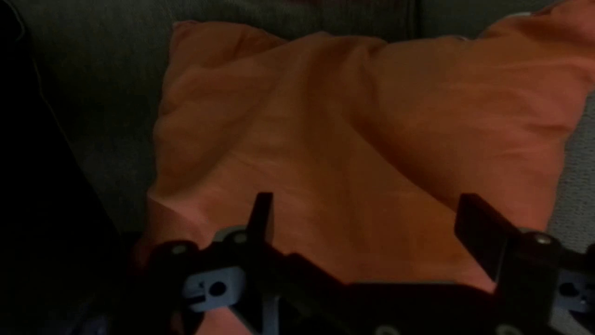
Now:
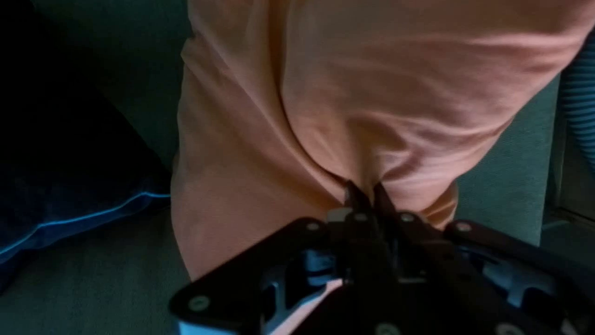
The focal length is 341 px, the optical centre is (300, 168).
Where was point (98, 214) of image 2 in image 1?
out of view
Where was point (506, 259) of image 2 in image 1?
on the gripper
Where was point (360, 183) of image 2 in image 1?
moved
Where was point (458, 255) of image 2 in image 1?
on the gripper
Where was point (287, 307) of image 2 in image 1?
on the gripper
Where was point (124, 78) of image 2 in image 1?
[130, 108]
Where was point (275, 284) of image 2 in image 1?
on the gripper
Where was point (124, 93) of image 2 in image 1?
[133, 127]
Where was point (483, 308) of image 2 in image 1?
on the gripper
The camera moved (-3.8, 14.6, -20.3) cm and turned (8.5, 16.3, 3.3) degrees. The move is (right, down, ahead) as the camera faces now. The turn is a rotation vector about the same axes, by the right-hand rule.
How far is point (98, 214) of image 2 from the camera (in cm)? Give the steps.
In image 1: out of view, so can't triangulate
Depth ~ 35.1 cm
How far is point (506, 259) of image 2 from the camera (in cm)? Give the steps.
In image 1: it moves with the camera, so can't triangulate
Depth ~ 10.5 cm
